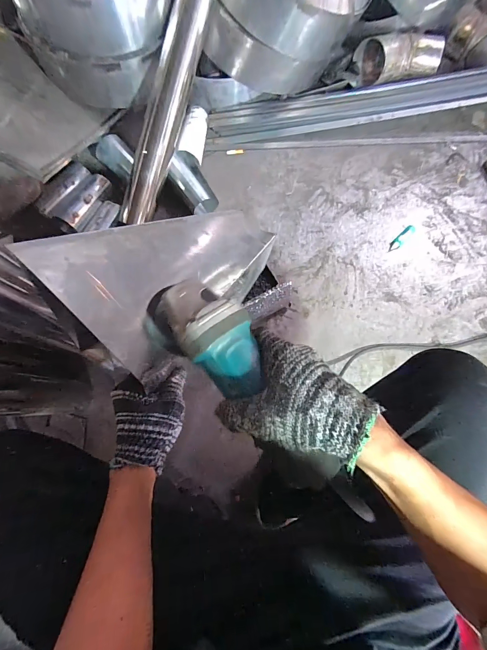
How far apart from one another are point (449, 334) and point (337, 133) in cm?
69.6

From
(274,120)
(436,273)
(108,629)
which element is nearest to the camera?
(108,629)

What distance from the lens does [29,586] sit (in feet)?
1.217

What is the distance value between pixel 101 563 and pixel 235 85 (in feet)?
4.152

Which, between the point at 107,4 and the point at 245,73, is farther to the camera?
the point at 245,73

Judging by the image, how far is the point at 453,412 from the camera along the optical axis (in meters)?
0.387

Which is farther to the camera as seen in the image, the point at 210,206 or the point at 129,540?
the point at 210,206

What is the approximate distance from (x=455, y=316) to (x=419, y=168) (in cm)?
47.2

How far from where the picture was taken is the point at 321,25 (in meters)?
0.836

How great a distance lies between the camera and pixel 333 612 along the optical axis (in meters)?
0.376

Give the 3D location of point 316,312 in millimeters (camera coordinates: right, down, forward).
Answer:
(195, -32, 863)

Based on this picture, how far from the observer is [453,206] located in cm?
95.2

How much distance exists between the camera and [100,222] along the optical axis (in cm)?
84.2

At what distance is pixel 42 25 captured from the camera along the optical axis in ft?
2.557

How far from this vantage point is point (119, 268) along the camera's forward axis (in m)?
0.436

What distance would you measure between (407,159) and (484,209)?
0.271 m

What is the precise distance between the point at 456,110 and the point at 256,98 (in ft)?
2.084

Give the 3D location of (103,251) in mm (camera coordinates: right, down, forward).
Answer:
(-194, -101, 444)

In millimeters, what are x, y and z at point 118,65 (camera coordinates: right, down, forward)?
(-309, -641, 794)

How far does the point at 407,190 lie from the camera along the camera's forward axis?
960 millimetres

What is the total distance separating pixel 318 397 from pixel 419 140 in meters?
1.089

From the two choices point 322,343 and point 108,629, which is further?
point 322,343

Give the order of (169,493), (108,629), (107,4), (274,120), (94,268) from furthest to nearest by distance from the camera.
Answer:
(274,120), (107,4), (169,493), (94,268), (108,629)
